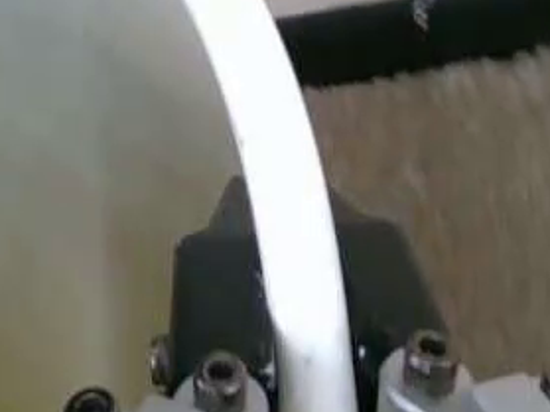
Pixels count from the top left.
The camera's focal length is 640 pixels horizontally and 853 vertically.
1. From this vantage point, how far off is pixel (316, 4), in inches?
14 in
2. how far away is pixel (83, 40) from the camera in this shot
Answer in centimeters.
16 cm
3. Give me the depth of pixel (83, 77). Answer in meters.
0.17 m
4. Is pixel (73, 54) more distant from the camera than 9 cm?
Yes
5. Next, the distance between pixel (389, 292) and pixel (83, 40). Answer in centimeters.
10 cm
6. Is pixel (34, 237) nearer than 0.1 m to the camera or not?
No
